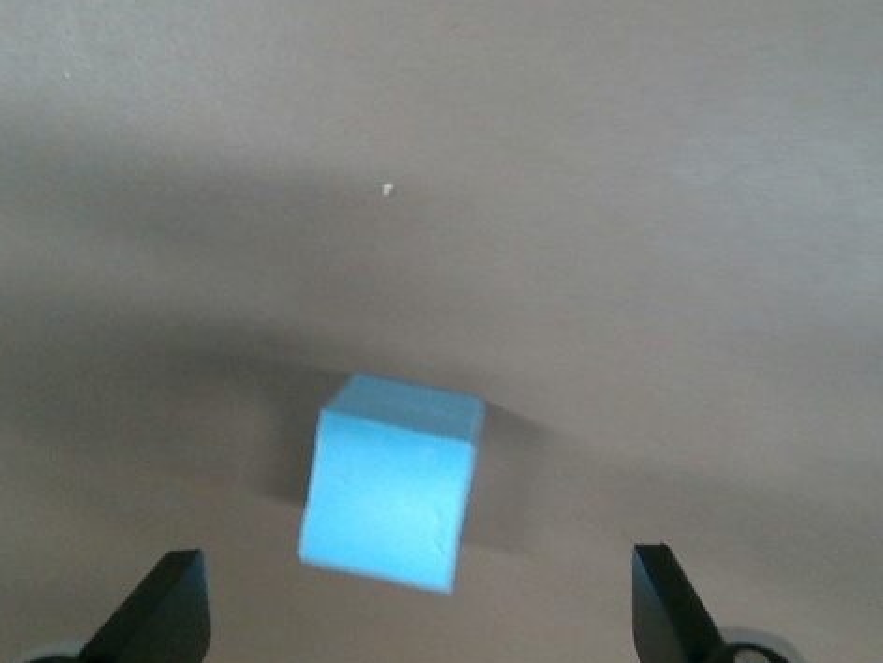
Tell me how wide the blue block is. Answer: 6.0cm.
